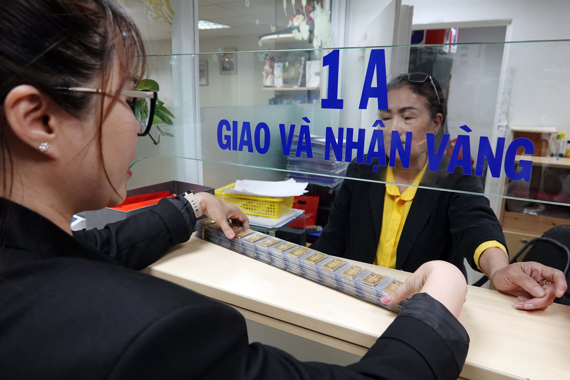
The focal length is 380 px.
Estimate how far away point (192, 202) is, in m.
0.83
